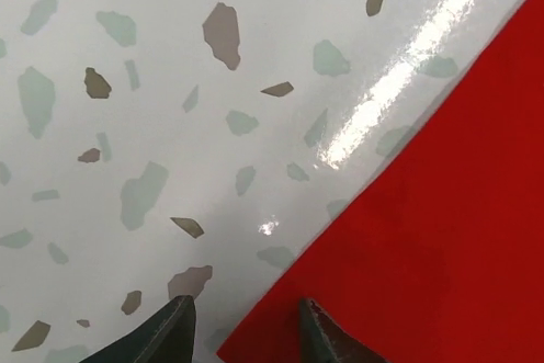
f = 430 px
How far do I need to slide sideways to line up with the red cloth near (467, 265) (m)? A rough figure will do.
It's 0.08 m right.
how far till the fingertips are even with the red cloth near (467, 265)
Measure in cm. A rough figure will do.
1 cm ahead.
